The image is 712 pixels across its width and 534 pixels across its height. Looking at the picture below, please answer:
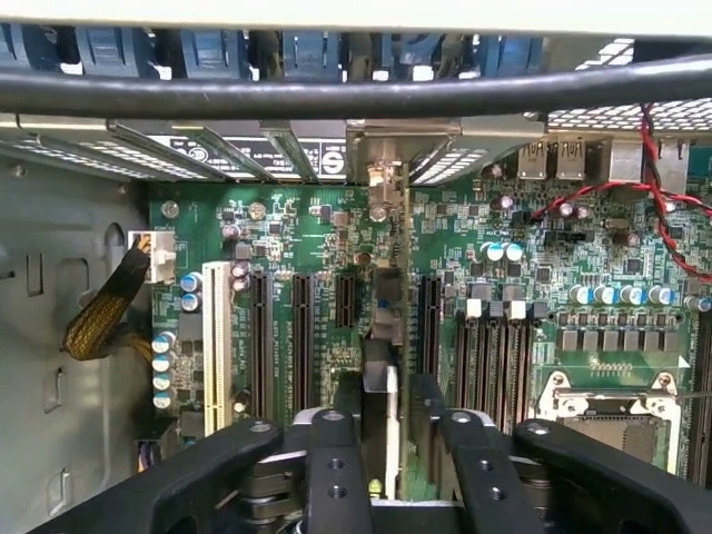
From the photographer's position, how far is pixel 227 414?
0.688 feet

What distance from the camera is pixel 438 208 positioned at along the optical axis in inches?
8.39

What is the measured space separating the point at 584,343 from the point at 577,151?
9.2 cm

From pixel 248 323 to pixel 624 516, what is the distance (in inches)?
6.73

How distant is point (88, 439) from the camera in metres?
0.177

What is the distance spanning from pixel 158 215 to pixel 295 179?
0.069 metres

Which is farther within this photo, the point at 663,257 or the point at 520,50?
the point at 663,257

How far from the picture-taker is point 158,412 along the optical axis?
21.7 cm

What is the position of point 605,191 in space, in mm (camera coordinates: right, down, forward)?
(123, -39, 213)

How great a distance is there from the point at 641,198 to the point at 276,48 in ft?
0.632

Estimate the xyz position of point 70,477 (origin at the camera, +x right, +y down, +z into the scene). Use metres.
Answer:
(-0.109, 0.079, 0.166)

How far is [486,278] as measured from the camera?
0.217 metres

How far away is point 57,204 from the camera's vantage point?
6.14 inches

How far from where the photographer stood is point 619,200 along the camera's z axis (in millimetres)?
211

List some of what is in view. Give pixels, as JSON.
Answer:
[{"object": "black cable", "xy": [335, 99]}, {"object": "gpu", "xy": [386, 335]}]

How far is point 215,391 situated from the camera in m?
0.207

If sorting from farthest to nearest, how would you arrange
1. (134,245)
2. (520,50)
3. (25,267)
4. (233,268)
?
1. (233,268)
2. (134,245)
3. (25,267)
4. (520,50)

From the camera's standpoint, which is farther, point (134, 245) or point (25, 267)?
point (134, 245)
